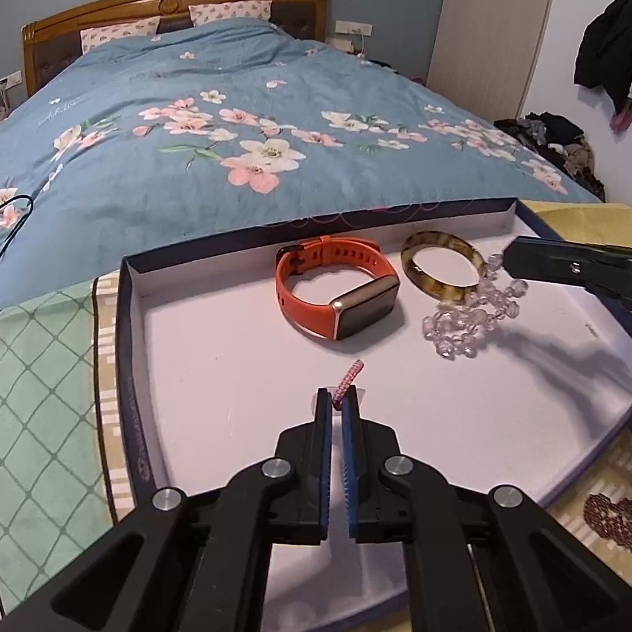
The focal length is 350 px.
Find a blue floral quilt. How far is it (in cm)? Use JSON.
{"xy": [222, 125], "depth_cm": 49.6}
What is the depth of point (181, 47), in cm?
115.3
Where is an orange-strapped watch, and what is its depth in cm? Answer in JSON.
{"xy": [363, 306], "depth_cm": 17.1}
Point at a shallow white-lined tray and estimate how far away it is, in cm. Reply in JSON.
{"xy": [229, 376], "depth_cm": 15.9}
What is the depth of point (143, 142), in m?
0.41
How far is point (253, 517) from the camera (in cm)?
6.1
